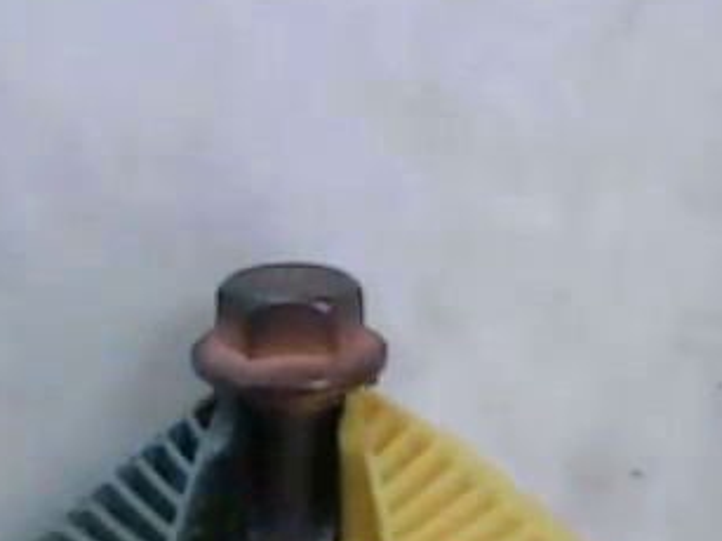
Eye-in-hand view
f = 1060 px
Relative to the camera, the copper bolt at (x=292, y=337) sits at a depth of 113 mm.
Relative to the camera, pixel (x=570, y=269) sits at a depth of 137 mm.
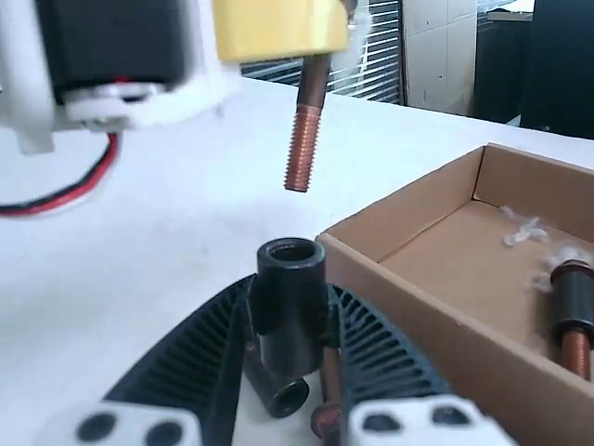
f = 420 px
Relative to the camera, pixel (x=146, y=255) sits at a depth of 259 mm.
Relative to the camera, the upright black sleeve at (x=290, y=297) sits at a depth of 112 mm.
